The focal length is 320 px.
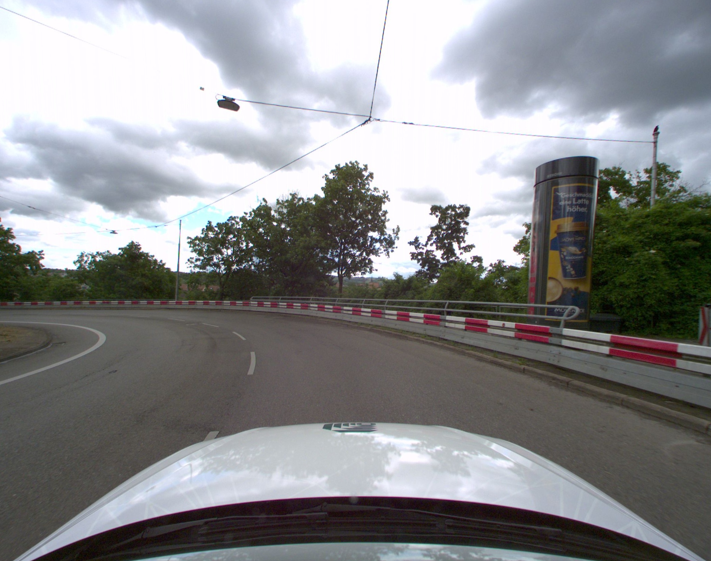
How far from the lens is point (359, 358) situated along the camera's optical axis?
7.89 meters

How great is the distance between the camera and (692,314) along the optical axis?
1097cm

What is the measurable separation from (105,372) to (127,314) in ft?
88.7

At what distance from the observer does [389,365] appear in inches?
275

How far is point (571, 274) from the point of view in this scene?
843 cm

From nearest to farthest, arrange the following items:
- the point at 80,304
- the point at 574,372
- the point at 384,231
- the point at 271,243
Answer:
1. the point at 574,372
2. the point at 384,231
3. the point at 271,243
4. the point at 80,304

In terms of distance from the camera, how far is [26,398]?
5.21m

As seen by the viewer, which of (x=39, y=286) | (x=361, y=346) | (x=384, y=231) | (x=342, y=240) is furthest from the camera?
(x=39, y=286)

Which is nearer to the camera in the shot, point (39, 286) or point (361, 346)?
point (361, 346)

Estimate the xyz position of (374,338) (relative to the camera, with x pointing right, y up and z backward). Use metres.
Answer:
(0.63, -2.01, -11.26)

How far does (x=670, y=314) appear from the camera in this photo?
11.7 metres

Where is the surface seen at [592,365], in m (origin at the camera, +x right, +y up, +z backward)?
(3.85, -1.38, -5.35)

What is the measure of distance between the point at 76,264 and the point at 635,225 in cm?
7640

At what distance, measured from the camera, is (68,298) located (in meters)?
37.7

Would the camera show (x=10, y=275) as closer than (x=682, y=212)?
No

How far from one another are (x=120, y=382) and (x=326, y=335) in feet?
23.9

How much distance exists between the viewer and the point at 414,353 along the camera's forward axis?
827cm

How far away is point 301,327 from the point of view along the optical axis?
614 inches

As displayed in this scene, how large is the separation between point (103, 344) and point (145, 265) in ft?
122

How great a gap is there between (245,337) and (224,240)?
1983cm

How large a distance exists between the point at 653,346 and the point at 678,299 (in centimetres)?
988

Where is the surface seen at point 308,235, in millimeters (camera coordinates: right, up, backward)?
(-3763, 3478, -25581)
